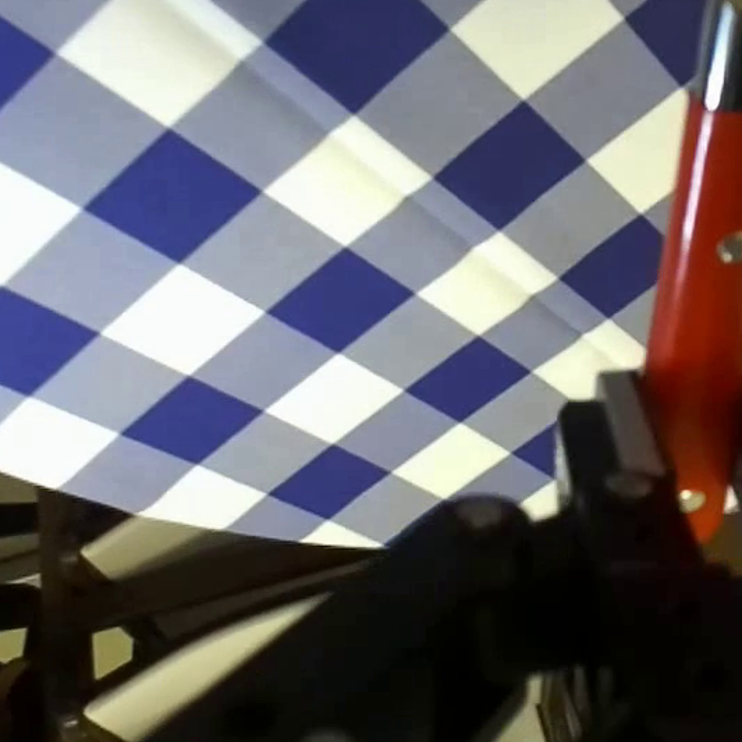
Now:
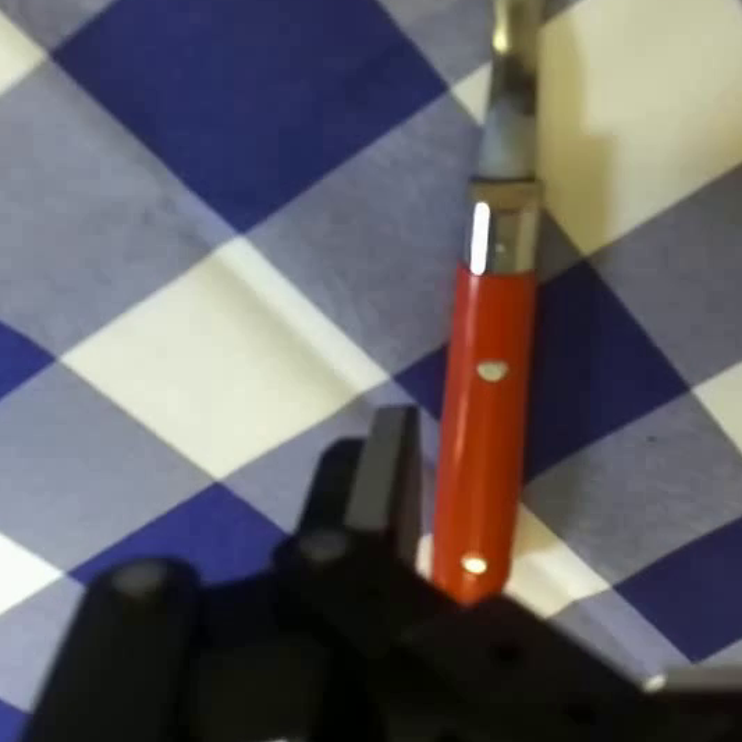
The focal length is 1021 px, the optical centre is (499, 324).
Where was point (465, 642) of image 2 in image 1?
on the gripper
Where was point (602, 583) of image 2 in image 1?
[255, 39]
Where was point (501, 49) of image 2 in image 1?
out of view
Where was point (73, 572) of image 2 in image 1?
out of view
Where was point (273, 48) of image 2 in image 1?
out of view
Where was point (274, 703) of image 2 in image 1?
on the gripper
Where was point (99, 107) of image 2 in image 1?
out of view
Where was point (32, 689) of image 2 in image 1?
out of view
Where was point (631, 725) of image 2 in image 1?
on the gripper
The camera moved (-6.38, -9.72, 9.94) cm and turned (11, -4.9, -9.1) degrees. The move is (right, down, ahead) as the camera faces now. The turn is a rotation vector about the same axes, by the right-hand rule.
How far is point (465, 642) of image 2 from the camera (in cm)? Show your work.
Same point in image 1: it moves with the camera, so can't triangulate
Depth ~ 9.2 cm
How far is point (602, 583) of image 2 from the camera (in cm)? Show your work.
Same point in image 1: (255, 39)
Lens distortion: small
Without the rotation = (255, 39) rotated by (-11, 4.9, 9.1) degrees = (383, 218)
Disparity in y = 218 - 583 = -365 px
Pixels from centre = 218 - 324 = -106 px
Depth = (focal length * move down - pixels from centre * move ahead) / disparity = (1021 * (-9.72) - (-106) * 9.94) / (-365) = (-9924.12 - (-1053.64)) / (-365) = -8870.48 / (-365) = 24.3 cm
